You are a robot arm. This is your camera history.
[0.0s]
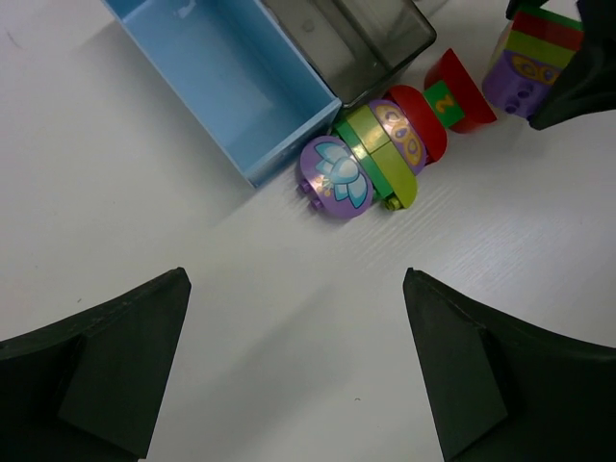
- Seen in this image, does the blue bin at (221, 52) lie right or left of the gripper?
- Left.
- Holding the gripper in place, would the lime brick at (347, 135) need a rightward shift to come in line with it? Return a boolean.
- False
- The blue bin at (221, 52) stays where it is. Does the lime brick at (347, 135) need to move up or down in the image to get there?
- Up.
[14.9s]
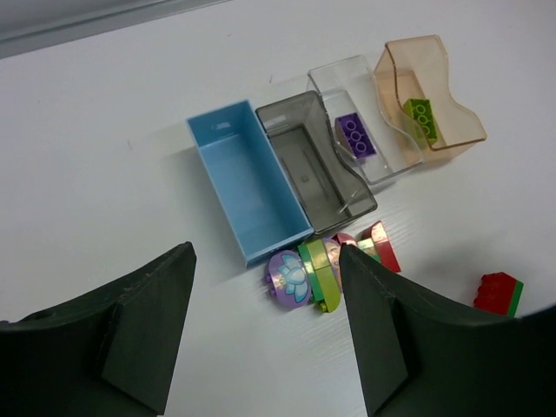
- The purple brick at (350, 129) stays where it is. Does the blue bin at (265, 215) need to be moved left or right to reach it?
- Right.
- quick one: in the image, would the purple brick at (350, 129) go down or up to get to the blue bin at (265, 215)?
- Down.
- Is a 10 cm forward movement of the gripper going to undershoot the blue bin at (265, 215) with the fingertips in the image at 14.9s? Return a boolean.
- True
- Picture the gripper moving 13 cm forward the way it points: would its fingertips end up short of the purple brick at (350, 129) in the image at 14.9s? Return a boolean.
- True
